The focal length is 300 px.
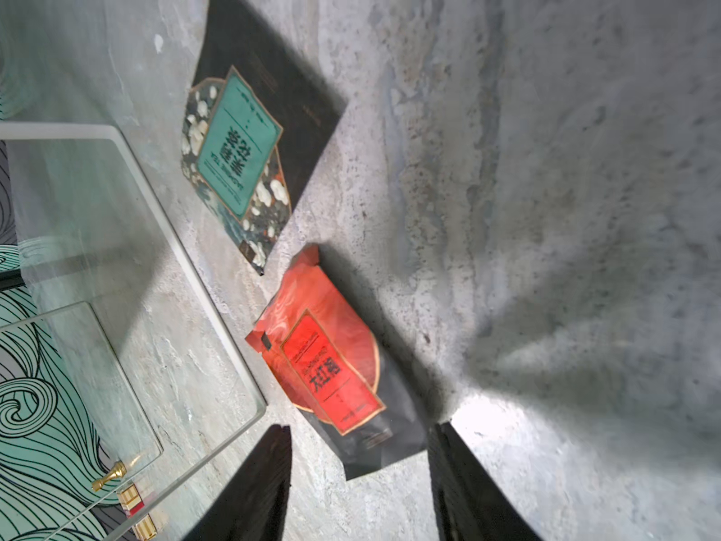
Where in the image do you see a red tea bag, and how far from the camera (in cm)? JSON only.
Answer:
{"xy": [320, 355], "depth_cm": 12.6}

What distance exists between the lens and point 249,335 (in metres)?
0.159

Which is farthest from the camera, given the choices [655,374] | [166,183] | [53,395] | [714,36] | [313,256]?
[53,395]

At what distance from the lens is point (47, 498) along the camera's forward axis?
1.954ft

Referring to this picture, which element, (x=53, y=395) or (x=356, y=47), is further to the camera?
(x=53, y=395)

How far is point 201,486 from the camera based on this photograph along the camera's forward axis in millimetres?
320

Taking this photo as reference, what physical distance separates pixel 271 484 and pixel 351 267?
66 mm

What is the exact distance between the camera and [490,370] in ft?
0.315

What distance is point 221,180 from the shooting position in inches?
5.37

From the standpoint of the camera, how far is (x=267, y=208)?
0.409ft

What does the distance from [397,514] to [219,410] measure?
0.152 m

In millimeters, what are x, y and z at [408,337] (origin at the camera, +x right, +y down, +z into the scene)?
(17, 22, 108)

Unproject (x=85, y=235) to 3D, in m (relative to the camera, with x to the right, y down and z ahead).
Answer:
(-0.271, -0.032, 0.292)

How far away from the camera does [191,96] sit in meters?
0.132

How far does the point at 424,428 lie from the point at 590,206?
8.5 centimetres

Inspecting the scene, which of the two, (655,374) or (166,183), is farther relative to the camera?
(166,183)

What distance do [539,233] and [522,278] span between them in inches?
0.48

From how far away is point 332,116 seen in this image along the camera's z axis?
9.7 centimetres
